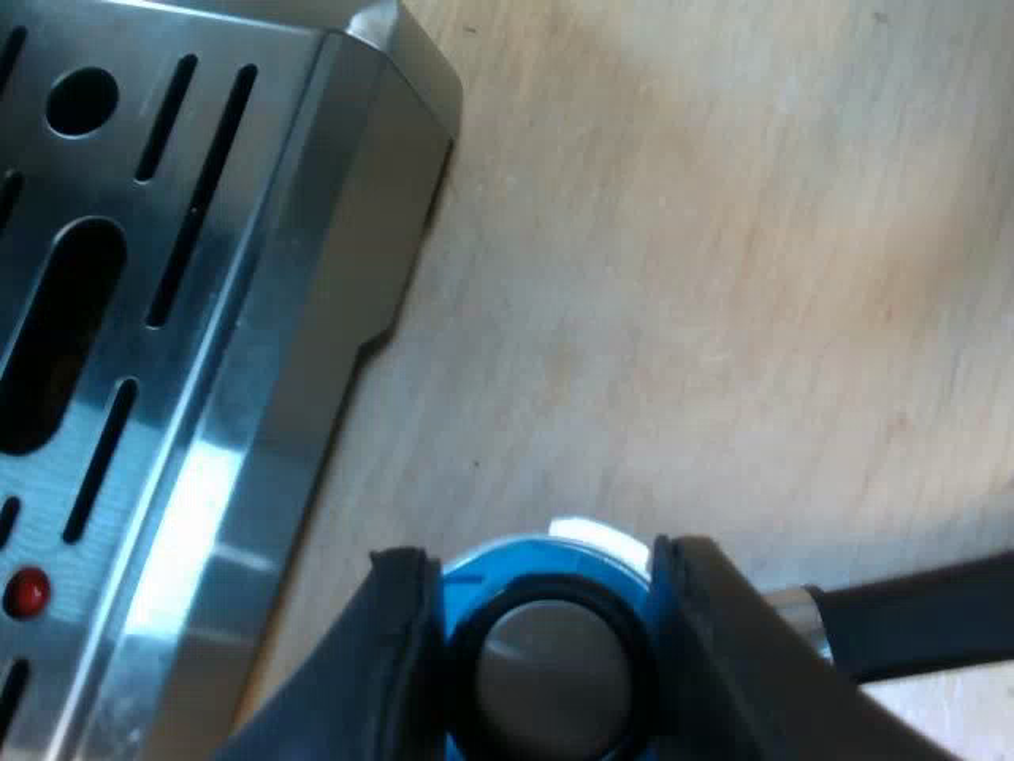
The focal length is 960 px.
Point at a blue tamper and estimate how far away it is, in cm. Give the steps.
Position in the image: (539, 658)
Edge pixels: (448, 643), (645, 637)
Apparent span = √((645 − 448)² + (643 − 637)²) = 197 px
True span ≈ 2.3 cm
Distance from the camera = focal length × true span / apparent span = 960 × 2.3 / 197 = 11.2 cm
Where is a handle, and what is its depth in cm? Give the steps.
Position in the image: (927, 611)
Edge pixels: (912, 576), (931, 672)
Apparent span = √((931 − 912)² + (672 − 576)²) = 98 px
True span ≈ 2.0 cm
Distance from the camera = focal length × true span / apparent span = 960 × 2.0 / 98 = 19.6 cm
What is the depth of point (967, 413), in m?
0.241
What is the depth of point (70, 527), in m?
0.203
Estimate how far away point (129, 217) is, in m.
0.221
